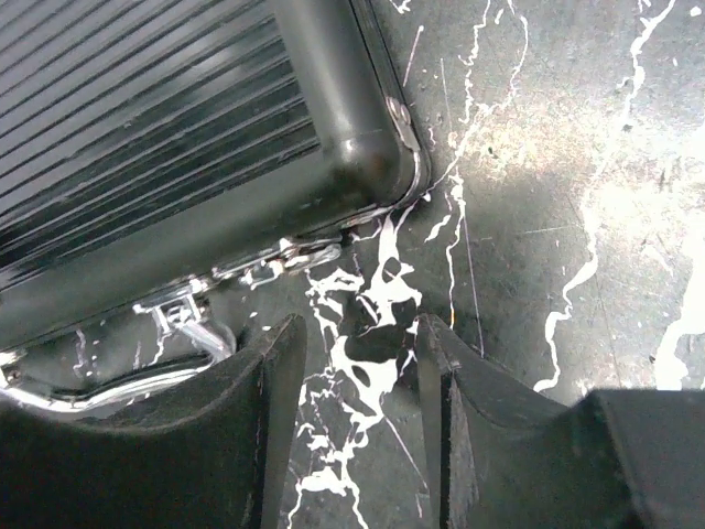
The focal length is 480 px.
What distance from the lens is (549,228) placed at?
152 millimetres

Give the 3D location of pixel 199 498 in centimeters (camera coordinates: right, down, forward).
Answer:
(-2.1, 3.2, 6.6)

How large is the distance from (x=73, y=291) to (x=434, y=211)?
11.4 cm

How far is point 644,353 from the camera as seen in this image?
0.146 meters

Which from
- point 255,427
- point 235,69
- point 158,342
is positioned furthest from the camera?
point 158,342

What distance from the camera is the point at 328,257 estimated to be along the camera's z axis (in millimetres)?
172

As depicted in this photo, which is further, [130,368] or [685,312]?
[130,368]

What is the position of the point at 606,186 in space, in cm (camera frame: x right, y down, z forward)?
(8.0, -2.4, 14.5)

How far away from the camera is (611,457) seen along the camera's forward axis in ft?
0.104

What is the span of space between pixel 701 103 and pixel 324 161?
11.4 cm

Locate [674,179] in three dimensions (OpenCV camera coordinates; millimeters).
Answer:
(98, -26, 138)

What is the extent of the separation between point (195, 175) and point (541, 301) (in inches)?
4.47

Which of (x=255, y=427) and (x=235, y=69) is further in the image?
(x=235, y=69)

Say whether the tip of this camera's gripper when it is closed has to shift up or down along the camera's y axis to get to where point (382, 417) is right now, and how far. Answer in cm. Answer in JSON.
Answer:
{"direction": "down", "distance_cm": 3.9}

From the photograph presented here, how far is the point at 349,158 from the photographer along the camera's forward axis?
0.108 metres

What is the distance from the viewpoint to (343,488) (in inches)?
7.54

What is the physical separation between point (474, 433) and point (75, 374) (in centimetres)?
23.0

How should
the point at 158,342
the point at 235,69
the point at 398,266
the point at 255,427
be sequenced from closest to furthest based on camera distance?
the point at 255,427 < the point at 235,69 < the point at 398,266 < the point at 158,342

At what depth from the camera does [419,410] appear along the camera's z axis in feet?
0.578

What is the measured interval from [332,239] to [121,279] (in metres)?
0.062

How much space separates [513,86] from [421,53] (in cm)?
3.3

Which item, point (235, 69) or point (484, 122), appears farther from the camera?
point (484, 122)

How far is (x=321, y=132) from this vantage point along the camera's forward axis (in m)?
0.109

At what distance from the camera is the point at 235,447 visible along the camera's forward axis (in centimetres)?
8.1

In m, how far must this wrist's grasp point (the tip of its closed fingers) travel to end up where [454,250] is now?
0.044

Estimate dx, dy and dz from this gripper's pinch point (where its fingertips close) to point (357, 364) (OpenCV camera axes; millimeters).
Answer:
(0, 19, 33)

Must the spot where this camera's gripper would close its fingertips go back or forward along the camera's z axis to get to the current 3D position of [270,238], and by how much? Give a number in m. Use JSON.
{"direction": "back", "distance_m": 0.024}
